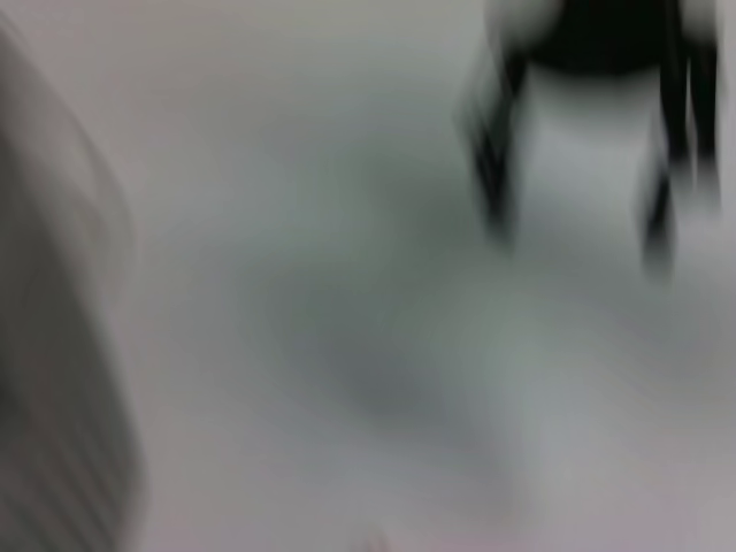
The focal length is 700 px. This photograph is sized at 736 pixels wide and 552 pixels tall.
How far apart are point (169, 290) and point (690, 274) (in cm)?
28.8

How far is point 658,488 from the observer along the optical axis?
0.33 meters

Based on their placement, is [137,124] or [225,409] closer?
[225,409]

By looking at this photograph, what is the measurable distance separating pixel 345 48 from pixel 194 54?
0.10 meters

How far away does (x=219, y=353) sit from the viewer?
13.82 inches

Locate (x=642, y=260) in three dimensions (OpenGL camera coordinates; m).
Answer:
(0.161, 0.011, -0.403)

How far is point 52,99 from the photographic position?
428 mm

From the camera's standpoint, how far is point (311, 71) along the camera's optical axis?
0.46 meters

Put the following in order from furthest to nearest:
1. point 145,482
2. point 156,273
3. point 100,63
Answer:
point 100,63 > point 156,273 > point 145,482

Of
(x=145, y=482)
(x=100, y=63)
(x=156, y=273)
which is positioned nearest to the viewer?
(x=145, y=482)

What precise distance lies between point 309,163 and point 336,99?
0.06 m

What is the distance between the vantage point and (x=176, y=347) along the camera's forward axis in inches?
13.82

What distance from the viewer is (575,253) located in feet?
1.32

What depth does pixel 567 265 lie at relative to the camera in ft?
1.30

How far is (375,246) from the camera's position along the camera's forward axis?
0.39 m

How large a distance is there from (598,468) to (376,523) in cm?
11.1

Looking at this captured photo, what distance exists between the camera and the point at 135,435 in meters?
0.33

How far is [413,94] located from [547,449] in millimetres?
239

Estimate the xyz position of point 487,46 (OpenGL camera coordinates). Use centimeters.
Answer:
(8.7, 16.1, -48.4)

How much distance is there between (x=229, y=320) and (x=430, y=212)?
5.22 inches

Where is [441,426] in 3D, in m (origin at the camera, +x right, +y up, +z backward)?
(0.039, -0.071, -0.341)

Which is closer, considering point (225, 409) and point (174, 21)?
point (225, 409)

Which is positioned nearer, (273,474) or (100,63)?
(273,474)
